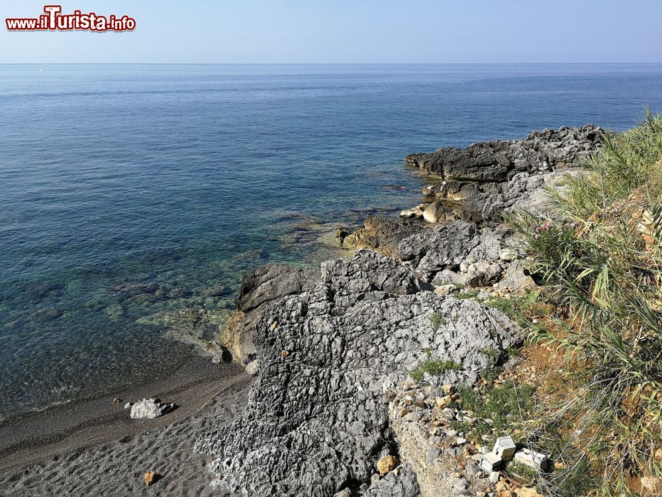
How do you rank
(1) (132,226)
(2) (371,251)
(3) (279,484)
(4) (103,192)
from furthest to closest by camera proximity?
1. (4) (103,192)
2. (1) (132,226)
3. (2) (371,251)
4. (3) (279,484)

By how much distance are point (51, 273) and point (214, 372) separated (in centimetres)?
1462

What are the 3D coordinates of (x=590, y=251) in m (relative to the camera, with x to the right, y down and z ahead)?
(5.75, 0.07, 10.04)

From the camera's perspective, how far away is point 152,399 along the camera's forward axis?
57.0ft

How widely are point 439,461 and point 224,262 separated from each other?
66.9 ft

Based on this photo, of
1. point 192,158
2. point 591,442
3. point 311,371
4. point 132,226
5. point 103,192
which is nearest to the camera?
point 591,442

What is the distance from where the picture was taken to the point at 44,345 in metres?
20.7

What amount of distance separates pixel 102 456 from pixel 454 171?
38.0 metres

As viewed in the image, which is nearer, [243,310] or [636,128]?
[636,128]

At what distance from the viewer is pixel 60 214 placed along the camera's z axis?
35969mm

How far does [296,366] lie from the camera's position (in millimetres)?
15727

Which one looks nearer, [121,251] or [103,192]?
[121,251]

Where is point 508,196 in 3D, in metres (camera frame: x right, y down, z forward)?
(12.56, -3.68, 32.19)

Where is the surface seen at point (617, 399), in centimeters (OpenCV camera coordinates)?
(543, 285, 859)

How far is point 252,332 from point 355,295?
515 centimetres

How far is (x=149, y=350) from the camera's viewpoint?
20547 millimetres

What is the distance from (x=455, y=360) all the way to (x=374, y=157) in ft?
141

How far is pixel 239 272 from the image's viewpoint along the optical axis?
2695 cm

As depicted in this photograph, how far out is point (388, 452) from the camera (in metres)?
12.2

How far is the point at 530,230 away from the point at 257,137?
195 feet

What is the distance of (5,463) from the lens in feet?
49.1

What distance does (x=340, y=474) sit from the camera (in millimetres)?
12125

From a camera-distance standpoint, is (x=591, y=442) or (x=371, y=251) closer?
(x=591, y=442)
